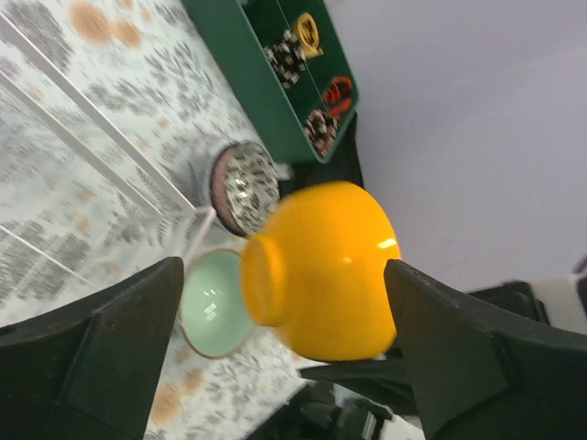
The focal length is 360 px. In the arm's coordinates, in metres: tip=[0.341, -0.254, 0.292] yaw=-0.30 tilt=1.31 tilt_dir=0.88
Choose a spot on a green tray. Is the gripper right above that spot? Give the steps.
Green tray: pixel (235, 31)
Where the gripper would land: (28, 285)
Gap right in the picture ≈ 0.152 m
Gap up in the picture ≈ 0.320 m
Picture right, in the arm's axes = (cos(yaw), sin(yaw)) = (cos(-0.30), sin(-0.30)) = (0.955, -0.296)
Picture up, in the arm's axes = (-sin(yaw), cos(yaw)) = (0.296, 0.955)
Move = gap right · picture right + gap up · picture up = 0.152 · (0.955, -0.296) + 0.320 · (0.296, 0.955) = (0.240, 0.261) m
Target = tip + move = (0.341, -0.254) + (0.240, 0.261) = (0.581, 0.007) m
Distance to move = √(0.240² + 0.261²) = 0.355 m
Lined up (within 0.02 m)? 0.355 ≥ 0.02, so no
